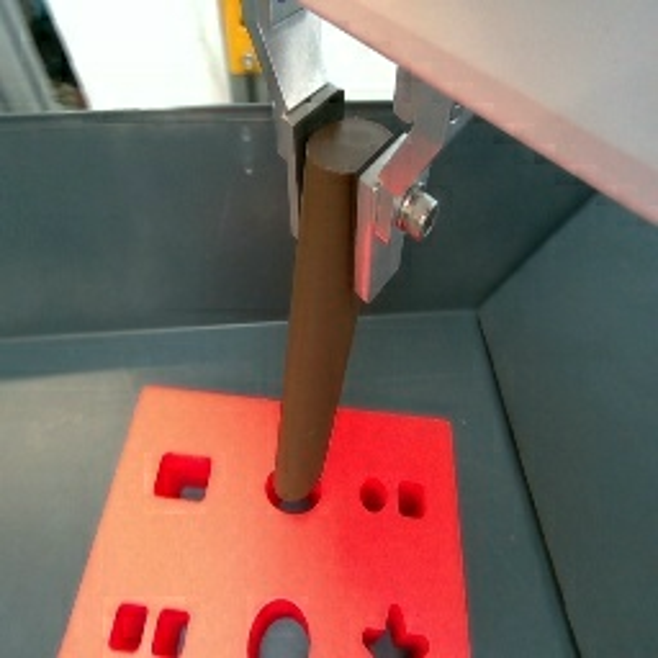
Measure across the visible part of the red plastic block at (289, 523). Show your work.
True span ≈ 23.0 cm
Opposite edges: (101, 523), (458, 523)
Apparent span = 458 - 101 = 357 px
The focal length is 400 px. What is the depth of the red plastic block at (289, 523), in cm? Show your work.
Depth = focal length * true span / apparent span = 400 * 23.0 / 357 = 25.8 cm
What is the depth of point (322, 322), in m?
0.15
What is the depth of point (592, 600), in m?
0.26
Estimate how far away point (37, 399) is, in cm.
35.0
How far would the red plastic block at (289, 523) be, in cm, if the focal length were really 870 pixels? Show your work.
Depth = focal length * true span / apparent span = 870 * 23.0 / 357 = 56.1 cm
